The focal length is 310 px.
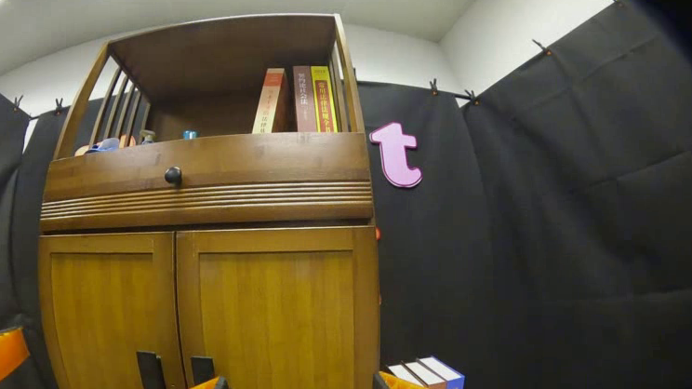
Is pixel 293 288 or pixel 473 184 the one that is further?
pixel 473 184

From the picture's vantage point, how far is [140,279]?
1.087 feet

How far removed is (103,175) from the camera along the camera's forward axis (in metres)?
0.358

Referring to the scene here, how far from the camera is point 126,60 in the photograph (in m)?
0.579

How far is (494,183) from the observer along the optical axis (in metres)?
1.090

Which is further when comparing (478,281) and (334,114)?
(478,281)

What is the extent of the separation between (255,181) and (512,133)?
106.3 centimetres

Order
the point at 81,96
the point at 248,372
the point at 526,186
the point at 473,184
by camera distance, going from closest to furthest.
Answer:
the point at 248,372 < the point at 81,96 < the point at 526,186 < the point at 473,184

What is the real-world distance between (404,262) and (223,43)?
0.903m

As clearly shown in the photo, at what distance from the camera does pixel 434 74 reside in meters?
1.953

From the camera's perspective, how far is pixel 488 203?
1084 mm

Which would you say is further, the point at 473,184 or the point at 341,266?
the point at 473,184

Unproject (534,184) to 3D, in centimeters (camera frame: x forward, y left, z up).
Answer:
(92.9, -68.9, 7.1)

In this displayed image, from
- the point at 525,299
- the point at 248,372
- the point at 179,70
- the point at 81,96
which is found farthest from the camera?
the point at 525,299

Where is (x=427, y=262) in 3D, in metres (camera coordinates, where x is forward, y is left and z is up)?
(0.951, -0.279, -0.248)

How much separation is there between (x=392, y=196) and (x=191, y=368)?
2.740 feet

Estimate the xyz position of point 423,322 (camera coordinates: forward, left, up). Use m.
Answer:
(0.882, -0.275, -0.463)

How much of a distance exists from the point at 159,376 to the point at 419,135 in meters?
1.145

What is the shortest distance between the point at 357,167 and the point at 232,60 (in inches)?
21.83

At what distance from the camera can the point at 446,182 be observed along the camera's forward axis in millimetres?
1072

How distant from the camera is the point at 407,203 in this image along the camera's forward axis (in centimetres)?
101.1

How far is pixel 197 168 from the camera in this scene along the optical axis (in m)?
0.397

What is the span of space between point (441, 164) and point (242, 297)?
0.939 metres
